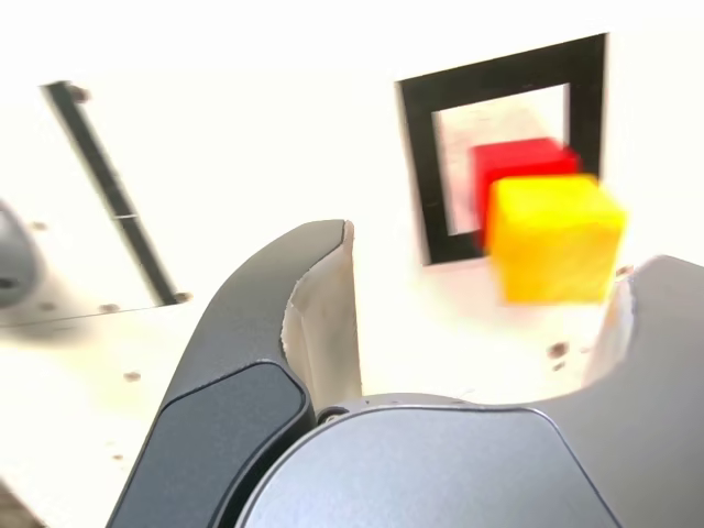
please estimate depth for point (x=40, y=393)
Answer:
roughly 0.368 metres
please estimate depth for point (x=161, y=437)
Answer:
roughly 0.064 metres
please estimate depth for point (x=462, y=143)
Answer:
roughly 0.221 metres
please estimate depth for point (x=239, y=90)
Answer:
roughly 0.222 metres
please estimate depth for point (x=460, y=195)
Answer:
roughly 0.235 metres
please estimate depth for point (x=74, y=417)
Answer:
roughly 0.379 metres
